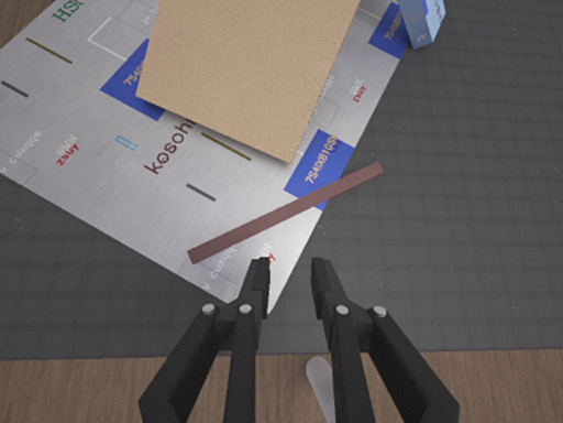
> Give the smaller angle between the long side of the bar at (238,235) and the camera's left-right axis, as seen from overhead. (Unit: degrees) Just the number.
27
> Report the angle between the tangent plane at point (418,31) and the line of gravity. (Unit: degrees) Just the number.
0
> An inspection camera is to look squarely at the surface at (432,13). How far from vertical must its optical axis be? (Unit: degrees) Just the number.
40
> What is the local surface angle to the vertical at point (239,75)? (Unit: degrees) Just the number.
62
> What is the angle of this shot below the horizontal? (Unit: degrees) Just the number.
76
